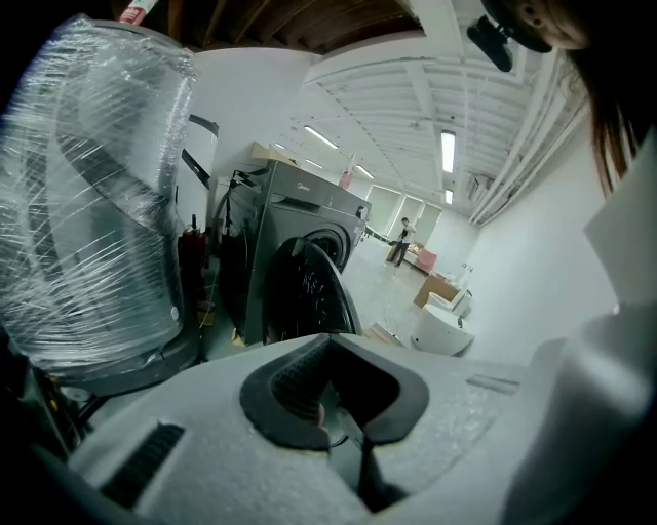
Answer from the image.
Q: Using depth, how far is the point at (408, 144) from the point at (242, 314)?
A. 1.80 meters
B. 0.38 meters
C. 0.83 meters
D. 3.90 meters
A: D. 3.90 meters
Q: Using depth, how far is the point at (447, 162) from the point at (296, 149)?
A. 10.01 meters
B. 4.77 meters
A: B. 4.77 meters
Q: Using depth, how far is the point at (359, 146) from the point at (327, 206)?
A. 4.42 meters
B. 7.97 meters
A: A. 4.42 meters
